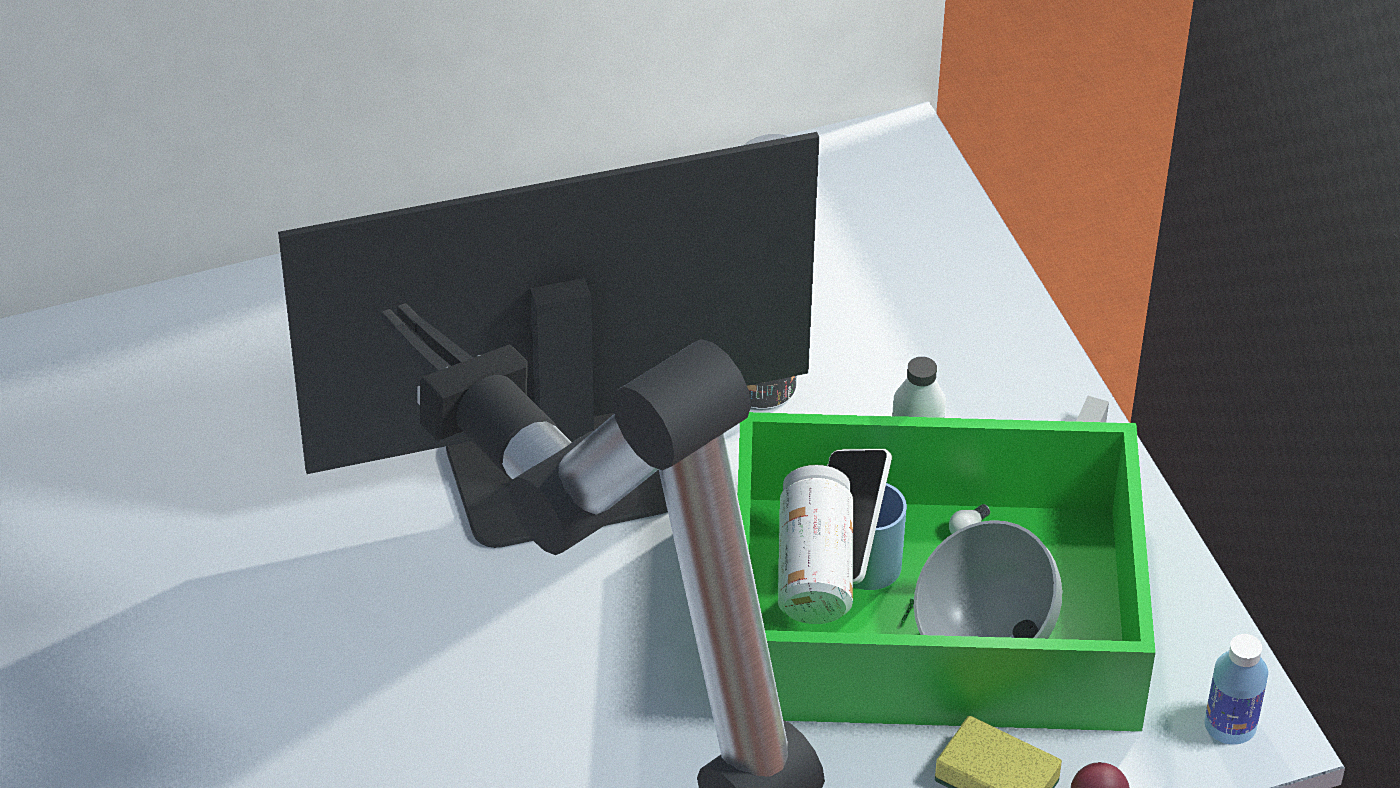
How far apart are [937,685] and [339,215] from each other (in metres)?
0.93

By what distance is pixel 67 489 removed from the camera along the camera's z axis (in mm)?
3381

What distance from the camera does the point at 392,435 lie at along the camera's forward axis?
328.6cm

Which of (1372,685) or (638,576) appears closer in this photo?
(638,576)

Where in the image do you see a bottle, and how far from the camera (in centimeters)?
(1237, 691), 310.4 centimeters

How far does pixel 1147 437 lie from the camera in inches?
171.82

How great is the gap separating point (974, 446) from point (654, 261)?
383 mm

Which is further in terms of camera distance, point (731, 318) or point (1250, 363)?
point (1250, 363)

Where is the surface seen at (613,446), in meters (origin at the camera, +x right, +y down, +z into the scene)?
(-0.073, 0.044, 2.757)

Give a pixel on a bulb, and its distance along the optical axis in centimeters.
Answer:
(968,517), 332.0 centimeters

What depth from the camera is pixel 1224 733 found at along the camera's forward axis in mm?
3153

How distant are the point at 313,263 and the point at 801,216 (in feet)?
1.61

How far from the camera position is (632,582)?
3.30 m

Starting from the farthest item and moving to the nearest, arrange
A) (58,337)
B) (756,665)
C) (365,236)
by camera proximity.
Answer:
(58,337), (365,236), (756,665)

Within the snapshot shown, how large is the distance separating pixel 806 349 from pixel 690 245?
0.718 ft

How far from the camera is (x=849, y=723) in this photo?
3.17 metres

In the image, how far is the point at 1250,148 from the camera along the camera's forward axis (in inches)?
151.02

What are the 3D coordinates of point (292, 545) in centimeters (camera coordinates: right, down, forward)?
(-41.6, 15.5, 333.0)

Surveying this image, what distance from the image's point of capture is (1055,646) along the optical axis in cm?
308.9
